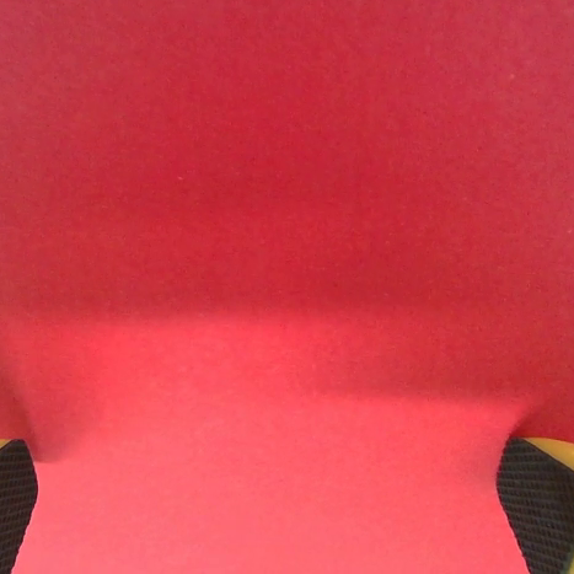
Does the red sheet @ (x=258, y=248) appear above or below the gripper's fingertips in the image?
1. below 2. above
2
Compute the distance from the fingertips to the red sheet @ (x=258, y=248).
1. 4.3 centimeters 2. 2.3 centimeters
1
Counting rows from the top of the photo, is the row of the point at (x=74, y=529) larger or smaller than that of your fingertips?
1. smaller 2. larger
2
